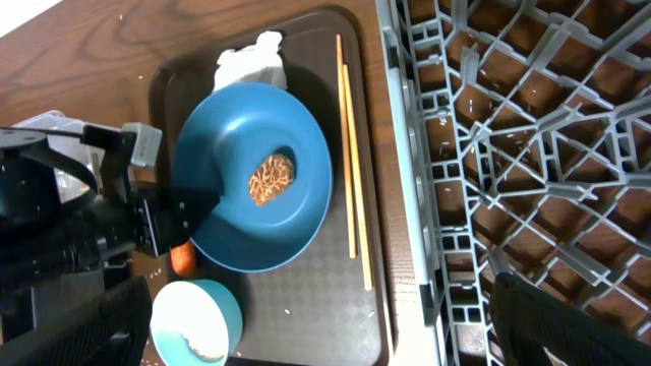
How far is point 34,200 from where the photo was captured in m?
0.249

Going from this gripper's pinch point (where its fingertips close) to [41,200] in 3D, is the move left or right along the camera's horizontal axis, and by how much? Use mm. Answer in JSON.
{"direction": "left", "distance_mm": 218}

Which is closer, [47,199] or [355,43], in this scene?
[47,199]

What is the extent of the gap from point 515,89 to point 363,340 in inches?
11.23

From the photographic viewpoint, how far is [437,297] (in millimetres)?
267

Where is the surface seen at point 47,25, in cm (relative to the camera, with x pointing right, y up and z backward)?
(-47.2, 26.7, -56.2)

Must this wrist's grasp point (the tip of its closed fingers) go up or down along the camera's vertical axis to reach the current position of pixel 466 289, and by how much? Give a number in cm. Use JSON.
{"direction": "down", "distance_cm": 6.6}

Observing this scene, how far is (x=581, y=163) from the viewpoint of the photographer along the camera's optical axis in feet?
0.863

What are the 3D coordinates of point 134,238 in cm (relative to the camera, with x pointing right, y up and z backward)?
(-18.2, -5.6, -31.9)

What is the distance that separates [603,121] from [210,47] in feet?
1.395

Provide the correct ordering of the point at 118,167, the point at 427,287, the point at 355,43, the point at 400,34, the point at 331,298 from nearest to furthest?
the point at 427,287, the point at 400,34, the point at 118,167, the point at 355,43, the point at 331,298

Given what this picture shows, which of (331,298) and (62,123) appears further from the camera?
(62,123)

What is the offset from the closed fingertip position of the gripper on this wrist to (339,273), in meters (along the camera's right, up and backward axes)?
(0.019, -0.067, -0.267)

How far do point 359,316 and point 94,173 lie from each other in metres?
0.379

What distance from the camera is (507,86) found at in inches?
11.68

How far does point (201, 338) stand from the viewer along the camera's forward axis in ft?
1.388

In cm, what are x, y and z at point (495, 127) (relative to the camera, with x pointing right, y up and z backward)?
(15.6, 4.8, -29.6)

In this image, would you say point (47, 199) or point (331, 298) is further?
point (331, 298)

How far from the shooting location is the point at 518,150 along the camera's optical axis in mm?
288

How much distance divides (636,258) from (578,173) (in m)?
0.076

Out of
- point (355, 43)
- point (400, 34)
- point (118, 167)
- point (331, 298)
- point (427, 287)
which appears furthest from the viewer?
point (331, 298)

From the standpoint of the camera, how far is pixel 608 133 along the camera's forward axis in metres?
0.259

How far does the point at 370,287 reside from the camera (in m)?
0.347

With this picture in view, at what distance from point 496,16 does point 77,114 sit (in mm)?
608

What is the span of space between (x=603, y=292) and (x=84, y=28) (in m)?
0.740

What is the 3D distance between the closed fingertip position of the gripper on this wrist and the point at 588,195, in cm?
20.8

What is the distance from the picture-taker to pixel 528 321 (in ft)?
0.253
